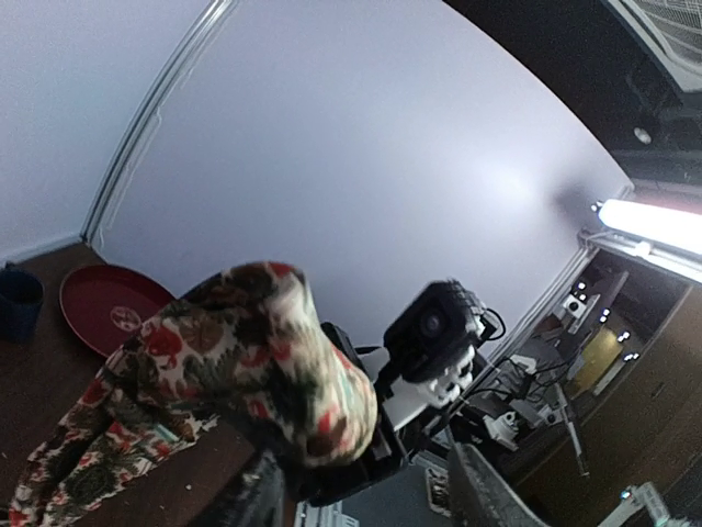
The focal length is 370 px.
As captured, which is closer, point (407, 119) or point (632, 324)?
point (407, 119)

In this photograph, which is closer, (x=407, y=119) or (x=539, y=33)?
(x=407, y=119)

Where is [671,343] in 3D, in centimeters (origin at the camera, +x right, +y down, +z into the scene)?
(204.9, 45.5, 181.4)

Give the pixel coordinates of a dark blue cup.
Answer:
(17, 302)

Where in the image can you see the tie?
[242,351]

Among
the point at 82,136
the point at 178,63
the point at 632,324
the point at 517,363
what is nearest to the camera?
the point at 82,136

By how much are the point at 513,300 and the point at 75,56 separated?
102.3 centimetres

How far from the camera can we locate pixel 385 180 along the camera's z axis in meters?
0.760

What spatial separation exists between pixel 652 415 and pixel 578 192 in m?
1.925

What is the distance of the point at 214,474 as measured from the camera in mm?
502

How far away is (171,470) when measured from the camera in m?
0.452

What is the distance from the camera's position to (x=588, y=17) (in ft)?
5.755

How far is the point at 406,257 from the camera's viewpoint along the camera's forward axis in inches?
31.53

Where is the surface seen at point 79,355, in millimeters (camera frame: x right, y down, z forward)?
(-475, 136, 487)

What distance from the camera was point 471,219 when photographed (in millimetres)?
778

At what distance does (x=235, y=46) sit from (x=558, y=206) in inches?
32.48

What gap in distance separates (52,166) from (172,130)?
29.5cm

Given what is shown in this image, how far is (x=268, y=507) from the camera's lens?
0.081 metres

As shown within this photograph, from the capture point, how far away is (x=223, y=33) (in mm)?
675
